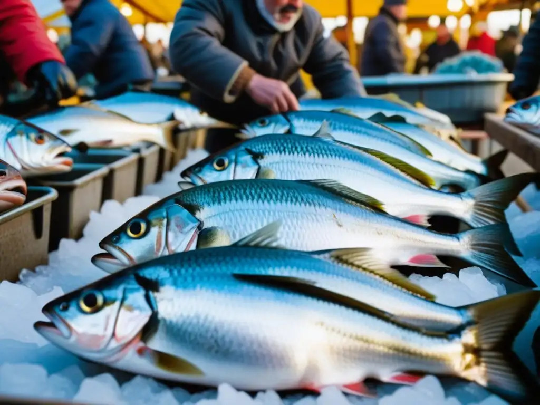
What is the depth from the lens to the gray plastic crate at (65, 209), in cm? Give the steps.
Edge pixels: (35, 184), (101, 164)
Physical size parallel to the image plane ≈ 22.0 cm
Size in pixels = √((101 - 35)² + (184 - 164)²) = 69 px
Focal length ≈ 540 px
Depth = focal length · physical size / size in pixels = 540 · 22.0 / 69 = 172.2 cm
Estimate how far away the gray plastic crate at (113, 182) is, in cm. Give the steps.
Edge pixels: (70, 155), (139, 155)
Physical size parallel to the image plane ≈ 28.3 cm
Size in pixels = 139 - 70 = 69 px
Depth = focal length · physical size / size in pixels = 540 · 28.3 / 69 = 221.5 cm
